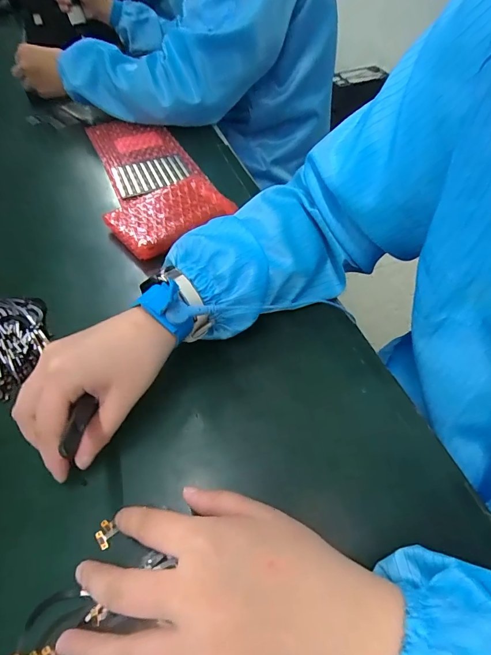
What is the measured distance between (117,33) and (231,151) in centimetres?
58.4

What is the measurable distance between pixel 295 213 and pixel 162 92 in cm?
38.6

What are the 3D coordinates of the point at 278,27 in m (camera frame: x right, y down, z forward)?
(0.049, -0.441, 0.538)

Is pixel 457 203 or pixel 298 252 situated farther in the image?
pixel 298 252

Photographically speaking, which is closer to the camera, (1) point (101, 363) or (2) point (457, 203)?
(2) point (457, 203)

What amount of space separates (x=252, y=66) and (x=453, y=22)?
443 mm

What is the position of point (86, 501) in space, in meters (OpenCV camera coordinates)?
(-0.104, 0.114, 0.239)

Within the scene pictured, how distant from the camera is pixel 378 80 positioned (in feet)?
4.987

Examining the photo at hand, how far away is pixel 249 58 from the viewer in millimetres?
548

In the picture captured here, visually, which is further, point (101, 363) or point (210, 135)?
point (210, 135)

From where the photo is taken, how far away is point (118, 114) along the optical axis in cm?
60.3

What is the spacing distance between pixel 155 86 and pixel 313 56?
27.4cm

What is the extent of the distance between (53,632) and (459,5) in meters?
0.400

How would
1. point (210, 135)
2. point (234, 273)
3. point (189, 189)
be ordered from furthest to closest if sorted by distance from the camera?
point (210, 135), point (189, 189), point (234, 273)

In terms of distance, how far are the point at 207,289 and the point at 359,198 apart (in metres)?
0.128

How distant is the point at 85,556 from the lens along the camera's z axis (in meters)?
0.218

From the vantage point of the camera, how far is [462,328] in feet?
0.811

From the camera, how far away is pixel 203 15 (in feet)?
1.680

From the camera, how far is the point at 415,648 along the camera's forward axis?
0.143 meters

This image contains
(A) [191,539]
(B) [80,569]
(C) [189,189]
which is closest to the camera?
(A) [191,539]

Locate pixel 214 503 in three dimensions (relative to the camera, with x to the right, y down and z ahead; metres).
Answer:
(-0.018, 0.102, 0.212)

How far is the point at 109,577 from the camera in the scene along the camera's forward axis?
0.606 ft

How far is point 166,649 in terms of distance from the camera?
0.165 meters
